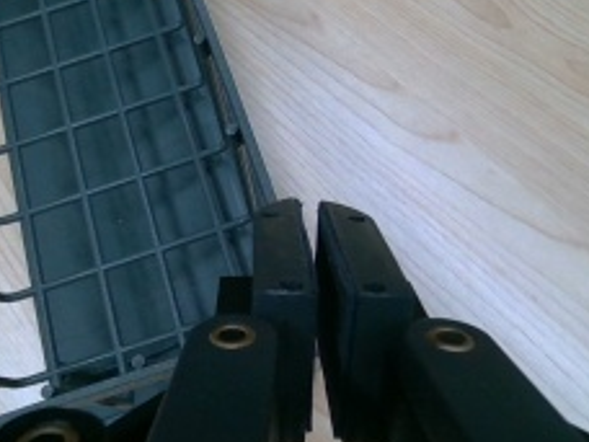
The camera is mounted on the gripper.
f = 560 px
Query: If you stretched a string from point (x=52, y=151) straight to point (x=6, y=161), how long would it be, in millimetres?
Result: 22mm
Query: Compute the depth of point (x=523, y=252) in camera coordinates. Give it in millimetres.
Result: 216mm
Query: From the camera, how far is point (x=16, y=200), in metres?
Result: 0.228m
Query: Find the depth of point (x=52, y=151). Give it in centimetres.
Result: 23.7cm
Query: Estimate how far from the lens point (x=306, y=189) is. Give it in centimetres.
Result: 22.9cm
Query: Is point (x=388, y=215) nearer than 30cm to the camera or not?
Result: yep
